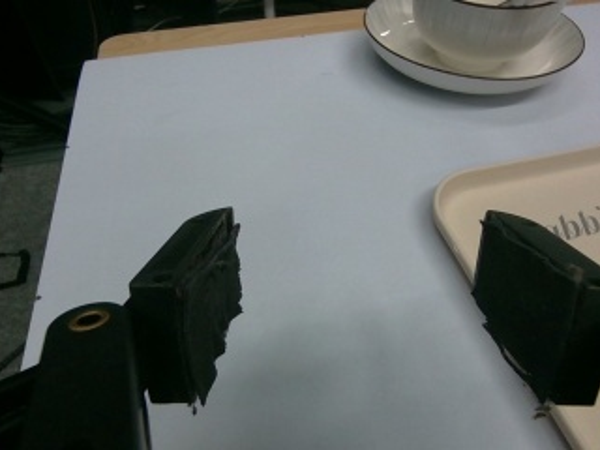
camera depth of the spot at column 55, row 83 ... 1302 millimetres
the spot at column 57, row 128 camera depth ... 1227 millimetres
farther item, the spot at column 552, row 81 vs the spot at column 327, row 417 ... the spot at column 552, row 81
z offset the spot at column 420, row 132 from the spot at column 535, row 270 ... 213 millimetres
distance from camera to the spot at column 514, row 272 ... 85 millimetres
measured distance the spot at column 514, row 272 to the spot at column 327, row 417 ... 113 millimetres
